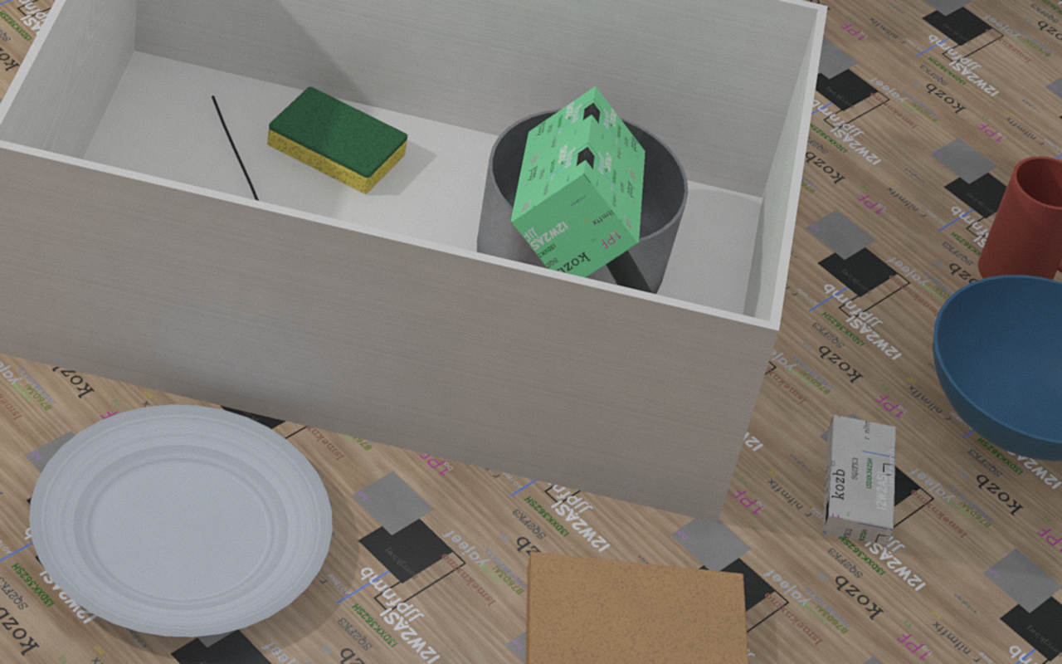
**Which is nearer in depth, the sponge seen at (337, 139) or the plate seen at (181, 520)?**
The closer one is the plate.

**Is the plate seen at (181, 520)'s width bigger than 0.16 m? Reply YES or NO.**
YES.

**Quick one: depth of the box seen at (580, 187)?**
Around 1.87 m.

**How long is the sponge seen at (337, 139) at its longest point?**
Around 0.11 m long.

